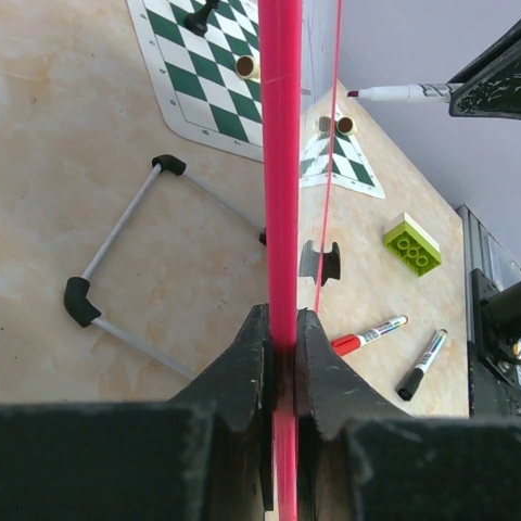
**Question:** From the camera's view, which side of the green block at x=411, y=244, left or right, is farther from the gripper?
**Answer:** right

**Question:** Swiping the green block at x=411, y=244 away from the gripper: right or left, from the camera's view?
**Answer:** right

